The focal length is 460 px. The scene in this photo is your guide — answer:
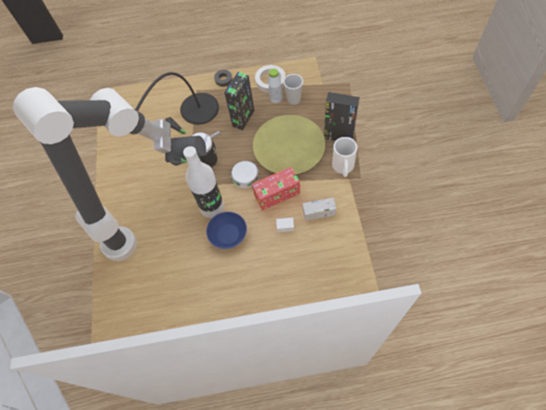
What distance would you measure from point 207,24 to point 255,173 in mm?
1633

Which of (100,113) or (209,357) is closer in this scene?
(100,113)

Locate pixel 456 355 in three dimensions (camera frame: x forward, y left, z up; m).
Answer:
(1.759, -0.720, -0.588)

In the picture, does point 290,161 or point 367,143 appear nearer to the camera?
point 290,161

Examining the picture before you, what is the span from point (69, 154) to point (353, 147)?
2.611 ft

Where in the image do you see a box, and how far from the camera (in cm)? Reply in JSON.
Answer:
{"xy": [276, 188], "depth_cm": 134.2}

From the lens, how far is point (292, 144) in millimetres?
1494

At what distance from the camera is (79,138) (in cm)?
237.1

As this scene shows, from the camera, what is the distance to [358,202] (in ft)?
6.88

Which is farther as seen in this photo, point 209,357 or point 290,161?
point 290,161

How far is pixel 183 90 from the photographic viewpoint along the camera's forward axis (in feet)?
5.37

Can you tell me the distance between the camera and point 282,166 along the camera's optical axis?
145.2 cm

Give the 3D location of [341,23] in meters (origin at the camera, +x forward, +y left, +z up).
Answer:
(2.635, -0.401, 1.056)

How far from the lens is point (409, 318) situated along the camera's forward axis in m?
1.84

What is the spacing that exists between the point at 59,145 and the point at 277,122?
2.473 feet

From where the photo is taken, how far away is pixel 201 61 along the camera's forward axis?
2565 mm

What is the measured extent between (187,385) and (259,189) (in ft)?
2.19

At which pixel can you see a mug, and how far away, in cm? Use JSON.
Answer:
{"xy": [344, 161], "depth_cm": 137.2}

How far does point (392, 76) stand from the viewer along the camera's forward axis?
2429mm
